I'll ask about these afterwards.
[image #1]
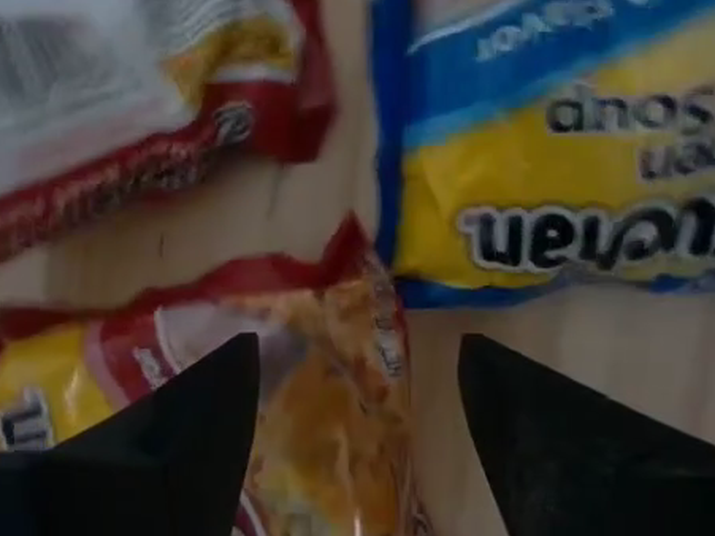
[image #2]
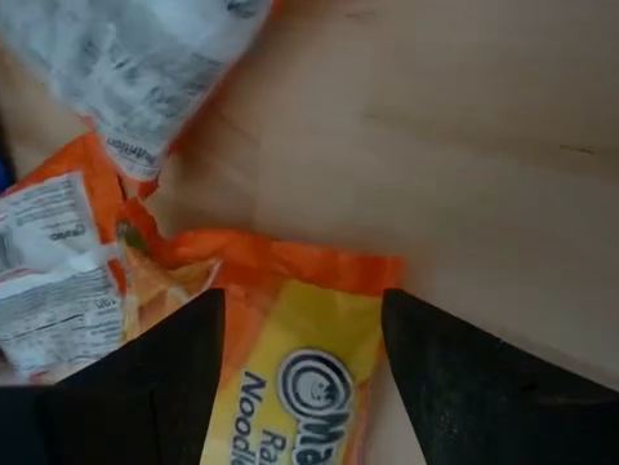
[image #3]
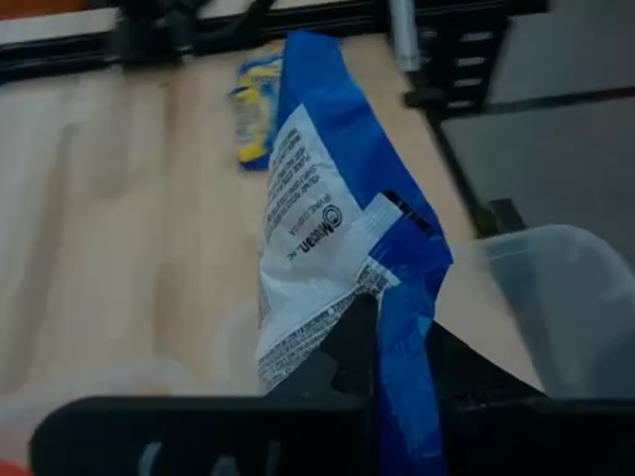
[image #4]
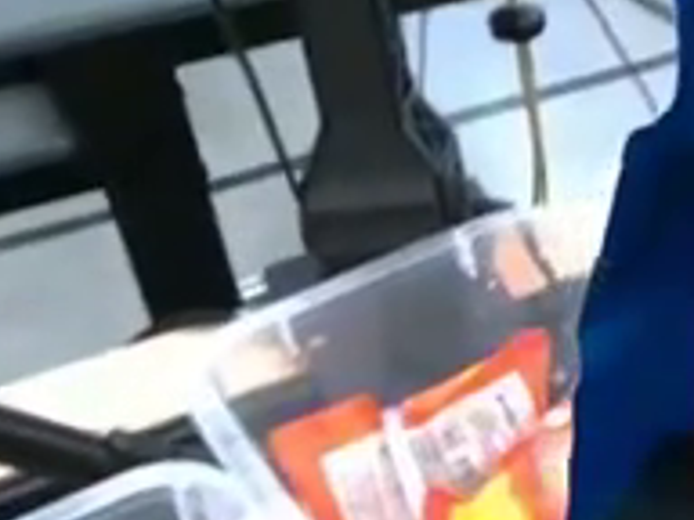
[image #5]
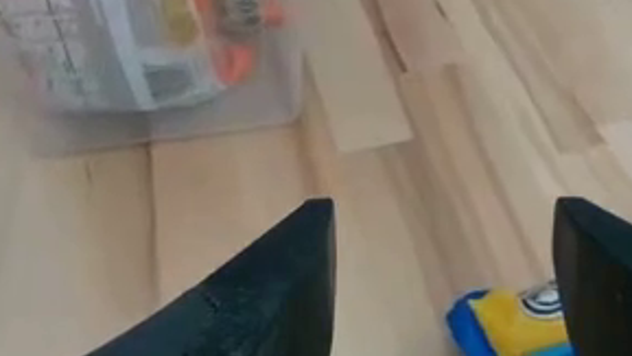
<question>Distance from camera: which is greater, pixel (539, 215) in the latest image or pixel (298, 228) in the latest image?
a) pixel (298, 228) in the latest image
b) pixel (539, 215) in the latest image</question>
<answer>b)</answer>
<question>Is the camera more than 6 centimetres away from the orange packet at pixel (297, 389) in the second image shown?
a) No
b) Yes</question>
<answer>b)</answer>
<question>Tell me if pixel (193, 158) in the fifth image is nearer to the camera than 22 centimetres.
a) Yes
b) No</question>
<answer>b)</answer>
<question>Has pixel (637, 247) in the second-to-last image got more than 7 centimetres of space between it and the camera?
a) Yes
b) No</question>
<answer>a)</answer>
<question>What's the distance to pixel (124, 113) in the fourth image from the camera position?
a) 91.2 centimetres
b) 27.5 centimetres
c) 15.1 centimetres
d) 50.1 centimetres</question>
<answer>a)</answer>
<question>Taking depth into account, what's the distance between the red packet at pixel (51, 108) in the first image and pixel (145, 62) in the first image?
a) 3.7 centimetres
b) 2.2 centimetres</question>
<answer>b)</answer>
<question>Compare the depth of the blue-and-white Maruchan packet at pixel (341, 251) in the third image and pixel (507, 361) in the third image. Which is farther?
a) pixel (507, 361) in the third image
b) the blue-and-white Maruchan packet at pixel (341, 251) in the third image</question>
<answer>a)</answer>
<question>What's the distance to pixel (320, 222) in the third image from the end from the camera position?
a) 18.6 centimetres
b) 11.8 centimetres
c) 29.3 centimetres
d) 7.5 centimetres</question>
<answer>b)</answer>
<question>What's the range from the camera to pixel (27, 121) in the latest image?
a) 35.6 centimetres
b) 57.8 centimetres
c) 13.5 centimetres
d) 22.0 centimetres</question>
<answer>a)</answer>
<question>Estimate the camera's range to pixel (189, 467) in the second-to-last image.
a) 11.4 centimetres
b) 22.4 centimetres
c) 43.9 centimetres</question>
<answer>c)</answer>
